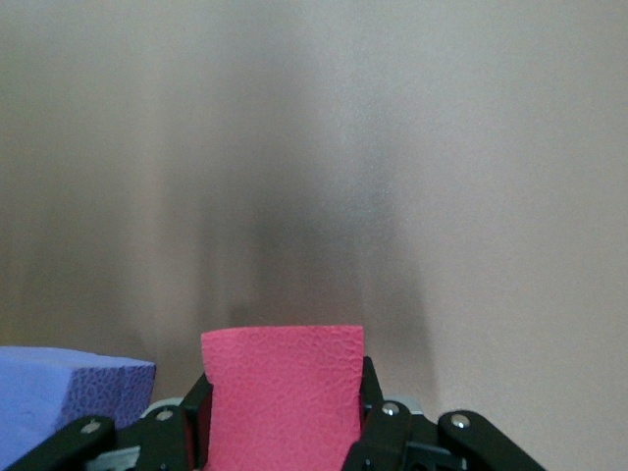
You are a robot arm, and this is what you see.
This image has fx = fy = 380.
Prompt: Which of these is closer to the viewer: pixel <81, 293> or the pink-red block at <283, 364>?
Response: pink-red block at <283, 364>

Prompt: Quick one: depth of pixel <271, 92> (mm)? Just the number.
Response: 234

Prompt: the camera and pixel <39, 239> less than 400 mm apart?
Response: Yes.

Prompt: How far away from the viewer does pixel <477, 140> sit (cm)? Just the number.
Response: 20.9

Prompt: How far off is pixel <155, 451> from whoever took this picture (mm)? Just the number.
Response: 90

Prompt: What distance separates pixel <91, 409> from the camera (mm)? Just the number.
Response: 148

